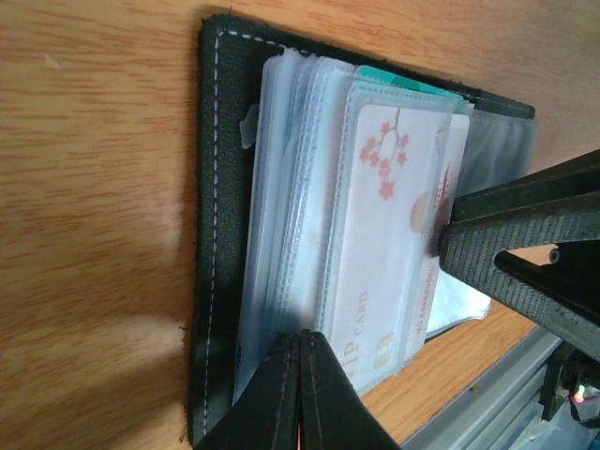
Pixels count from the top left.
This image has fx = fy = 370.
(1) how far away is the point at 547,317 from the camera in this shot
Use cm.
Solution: The depth is 11 cm.
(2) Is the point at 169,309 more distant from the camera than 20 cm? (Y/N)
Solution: N
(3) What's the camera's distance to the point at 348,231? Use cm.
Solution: About 9 cm.
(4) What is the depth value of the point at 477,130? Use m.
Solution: That's 0.13 m.
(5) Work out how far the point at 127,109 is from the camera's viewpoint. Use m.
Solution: That's 0.07 m.
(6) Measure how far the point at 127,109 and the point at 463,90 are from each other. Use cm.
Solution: Estimated: 11 cm.
